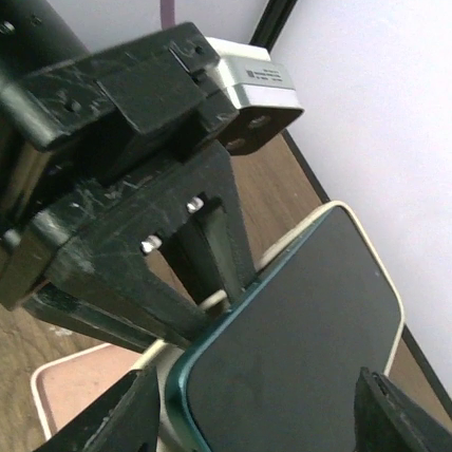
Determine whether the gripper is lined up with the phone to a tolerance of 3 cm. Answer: Yep
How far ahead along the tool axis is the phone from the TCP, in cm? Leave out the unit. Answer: 1.7
